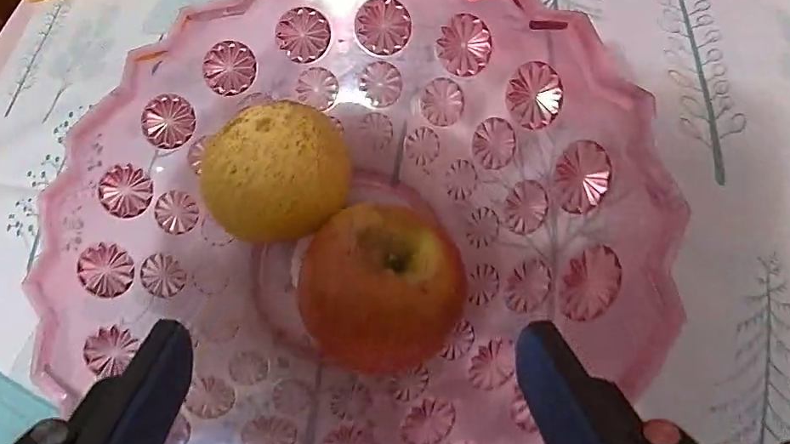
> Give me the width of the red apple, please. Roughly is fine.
6 cm.
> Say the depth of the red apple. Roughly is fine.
18 cm.
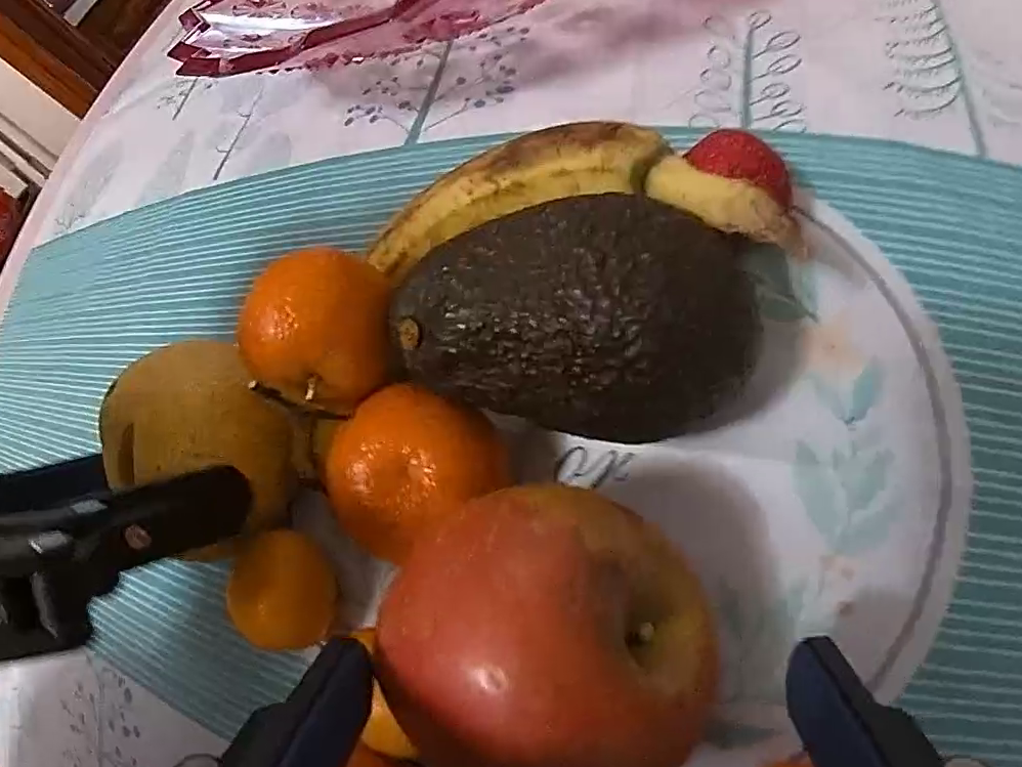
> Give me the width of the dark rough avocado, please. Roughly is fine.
5 cm.
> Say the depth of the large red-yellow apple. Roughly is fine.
10 cm.
